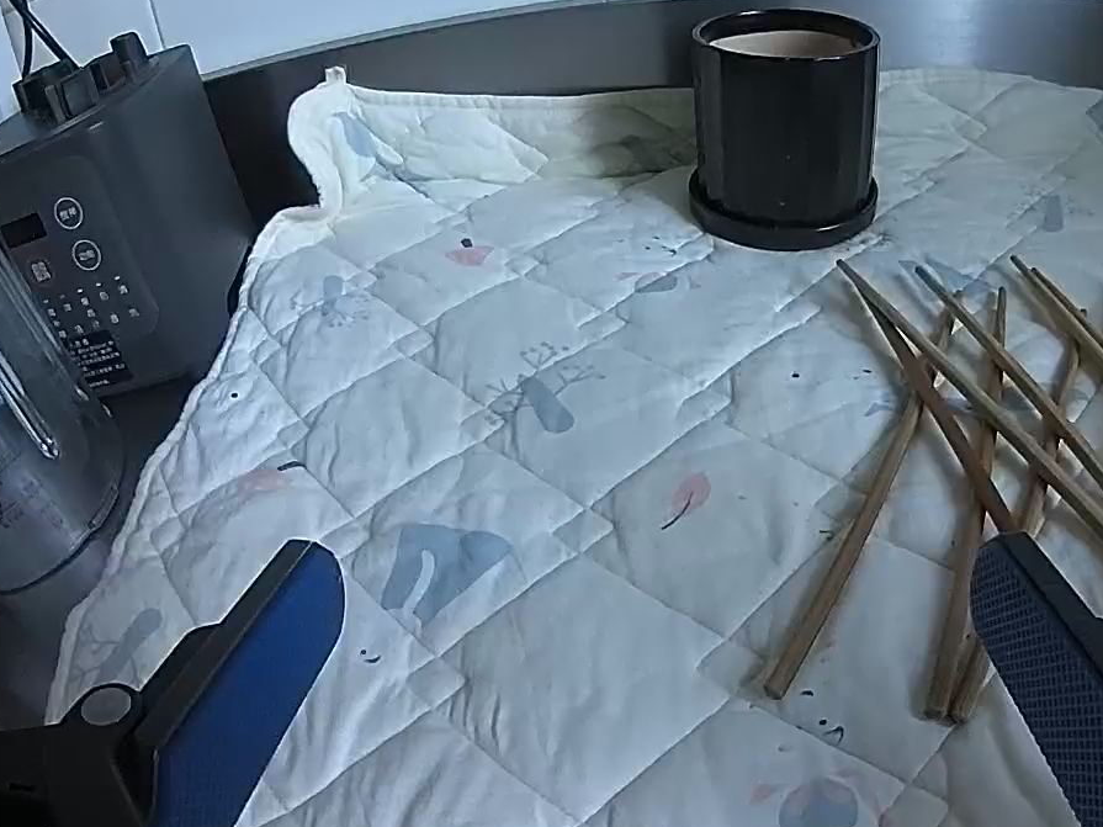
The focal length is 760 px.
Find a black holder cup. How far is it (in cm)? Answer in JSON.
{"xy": [785, 84], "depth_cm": 36.6}
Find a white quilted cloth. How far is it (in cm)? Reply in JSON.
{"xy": [573, 434], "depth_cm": 31.5}
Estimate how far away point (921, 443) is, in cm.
29.3
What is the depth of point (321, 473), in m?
0.302
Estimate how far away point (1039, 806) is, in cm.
16.9
